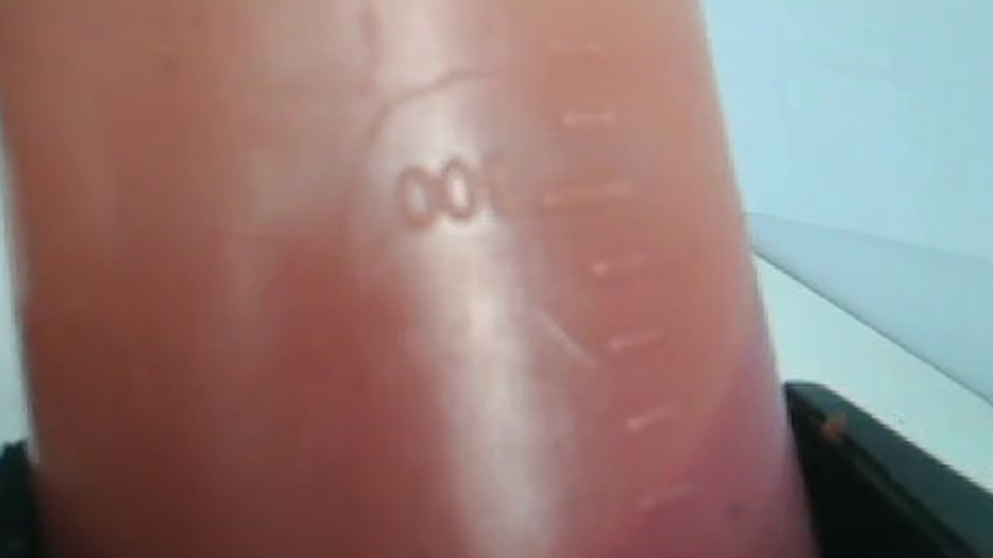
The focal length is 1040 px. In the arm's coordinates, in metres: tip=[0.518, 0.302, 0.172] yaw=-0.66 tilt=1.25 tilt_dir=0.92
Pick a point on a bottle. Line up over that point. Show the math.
Bottle: pixel (382, 327)
Going straight down, the gripper lands at: (460, 512)
Gap right in the picture ≈ -0.005 m
Gap up in the picture ≈ -0.018 m, ignoring height (the point only appears above the landing spot because of the viewpoint)
Picture right, in the arm's axes = (cos(yaw), sin(yaw)) = (cos(-0.66), sin(-0.66)) = (0.790, -0.613)
Picture up, in the arm's axes = (-sin(yaw), cos(yaw)) = (0.613, 0.790)
Move = gap right · picture right + gap up · picture up = -0.005 · (0.790, -0.613) + (-0.018) · (0.613, 0.790) = (-0.015, -0.011) m
New position = tip + move = (0.518, 0.302) + (-0.015, -0.011) = (0.503, 0.291) m
Length of the move = √((-0.015)² + (-0.011)²) = 0.019 m
Lined up already (within 0.02 m)? 0.019 < 0.02, so yes
